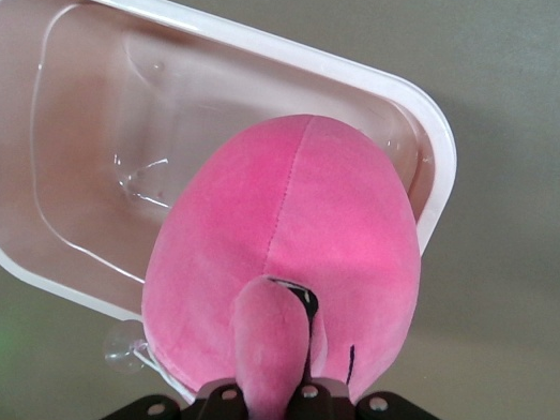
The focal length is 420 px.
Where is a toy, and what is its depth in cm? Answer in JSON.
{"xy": [296, 214], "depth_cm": 17.4}
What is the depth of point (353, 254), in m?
0.174
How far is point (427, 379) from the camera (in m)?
0.464
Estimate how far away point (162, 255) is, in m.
0.186
